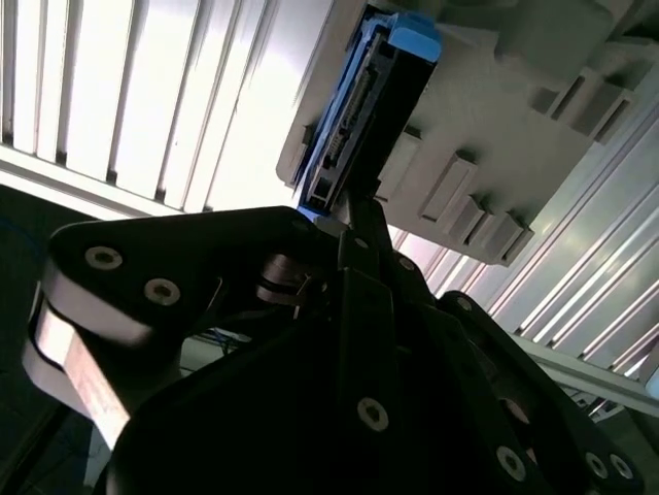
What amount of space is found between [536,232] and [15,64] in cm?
41.5

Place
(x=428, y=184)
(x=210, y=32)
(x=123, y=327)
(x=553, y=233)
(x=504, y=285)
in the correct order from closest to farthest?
1. (x=123, y=327)
2. (x=210, y=32)
3. (x=428, y=184)
4. (x=553, y=233)
5. (x=504, y=285)

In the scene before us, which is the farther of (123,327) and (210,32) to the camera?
(210,32)

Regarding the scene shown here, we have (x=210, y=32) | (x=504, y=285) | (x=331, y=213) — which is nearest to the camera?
(x=331, y=213)

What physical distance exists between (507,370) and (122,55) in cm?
30.4

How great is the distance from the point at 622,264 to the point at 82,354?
410mm

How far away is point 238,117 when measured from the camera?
0.299 metres

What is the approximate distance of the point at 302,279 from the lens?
0.369ft

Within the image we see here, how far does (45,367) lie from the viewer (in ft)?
0.273

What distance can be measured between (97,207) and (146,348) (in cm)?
31.7

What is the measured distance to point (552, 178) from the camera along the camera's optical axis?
309mm

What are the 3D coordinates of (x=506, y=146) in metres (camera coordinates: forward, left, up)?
(0.296, -0.130, 0.072)

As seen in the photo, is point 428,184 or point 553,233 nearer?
point 428,184

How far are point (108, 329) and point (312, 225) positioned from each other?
63 millimetres

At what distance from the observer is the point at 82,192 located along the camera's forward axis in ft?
1.102

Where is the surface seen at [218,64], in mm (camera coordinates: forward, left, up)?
(280, 76, 125)

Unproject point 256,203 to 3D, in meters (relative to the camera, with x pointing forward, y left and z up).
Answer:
(0.335, 0.059, 0.034)

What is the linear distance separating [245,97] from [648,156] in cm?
30.1

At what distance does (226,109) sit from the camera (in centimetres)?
29.7

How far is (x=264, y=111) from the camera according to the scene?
0.972 ft

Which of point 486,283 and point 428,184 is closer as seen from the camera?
point 428,184

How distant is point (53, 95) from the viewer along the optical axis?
0.294 metres

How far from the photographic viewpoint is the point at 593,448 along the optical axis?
8.5 cm
